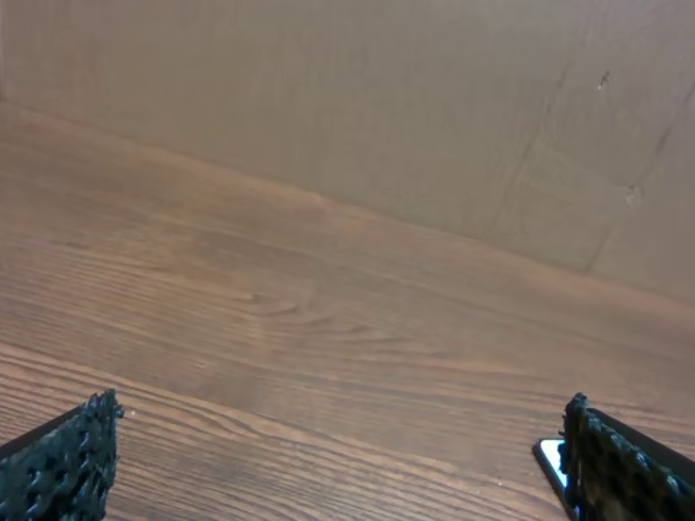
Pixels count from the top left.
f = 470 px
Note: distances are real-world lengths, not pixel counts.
distance from the spot at <174, 440> to the spot at <338, 280> is roughly 22.7 cm
The Euclidean distance from the spot at <601, 369> to the spot at <506, 384> measures 12.3 cm.
Relative to the camera, the spot at <300, 447> sits at a depth of 28.9 cm.
In this image, the spot at <346, 77> is behind the spot at <407, 404> by roughly 22.0 cm.
